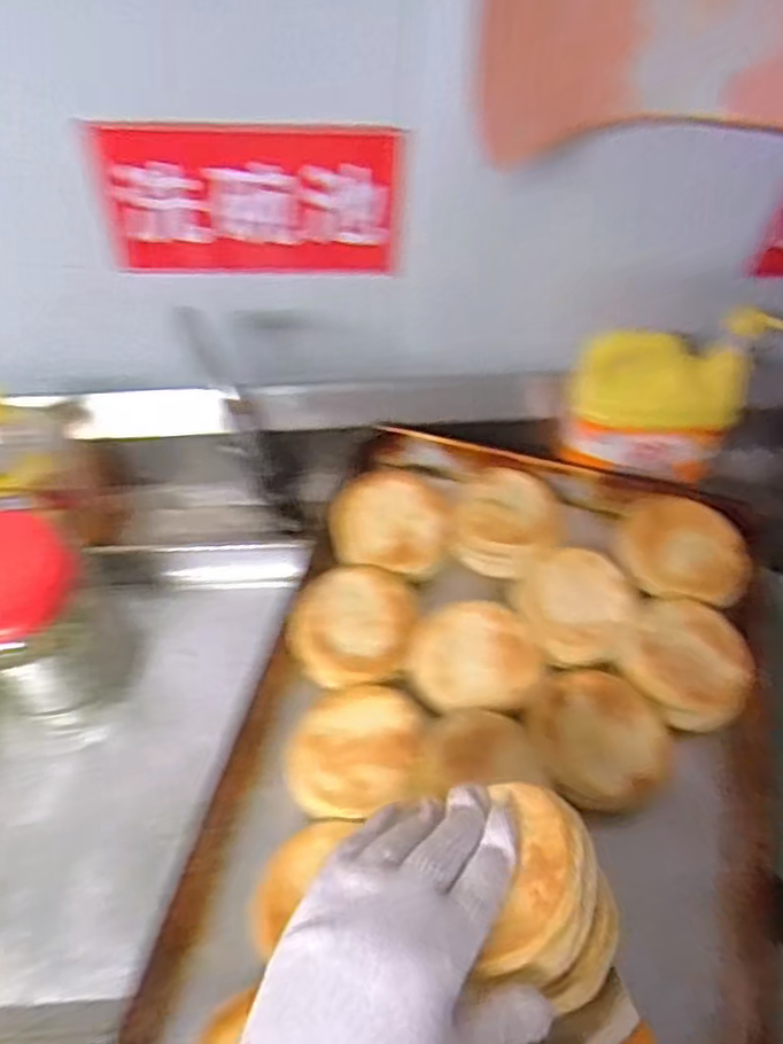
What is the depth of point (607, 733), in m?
0.585
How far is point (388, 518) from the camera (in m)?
0.689
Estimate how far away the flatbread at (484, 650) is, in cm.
62.4
